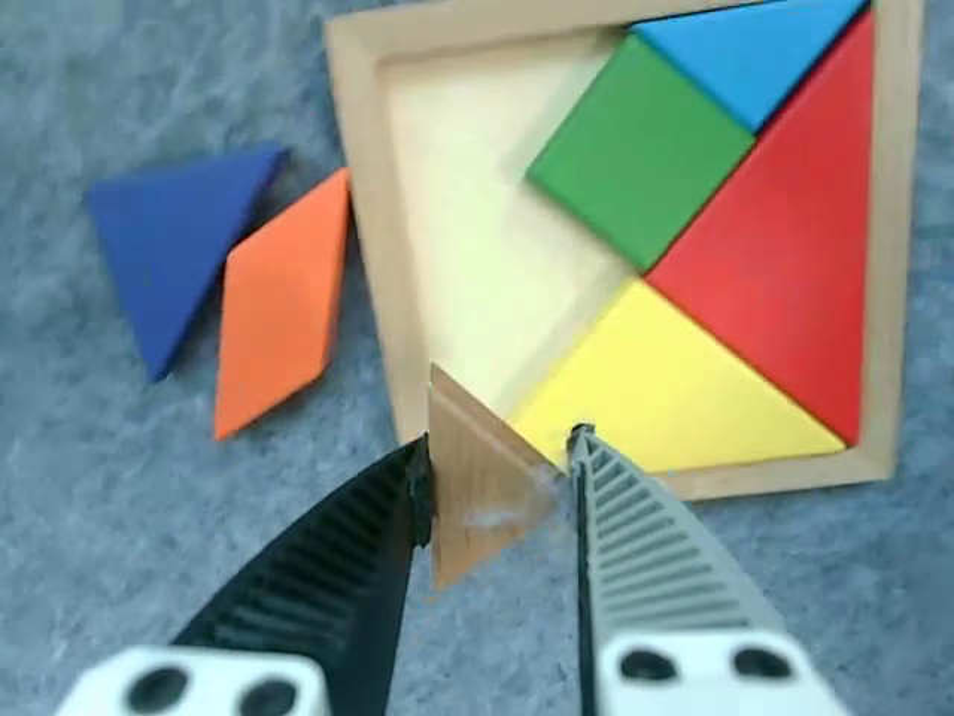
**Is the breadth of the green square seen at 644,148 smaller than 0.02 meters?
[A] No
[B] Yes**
A

